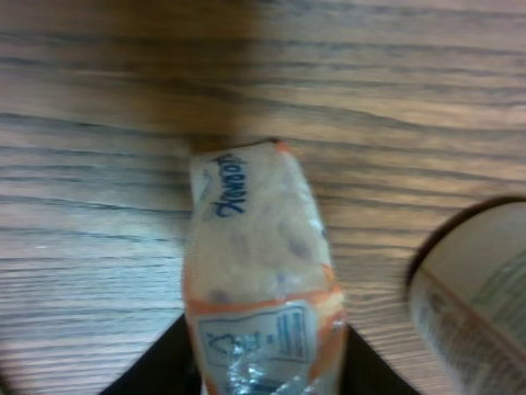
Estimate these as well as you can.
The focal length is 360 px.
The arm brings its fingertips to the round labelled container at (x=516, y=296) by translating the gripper 6.7 centimetres right, 0.8 centimetres up and 0.3 centimetres forward.
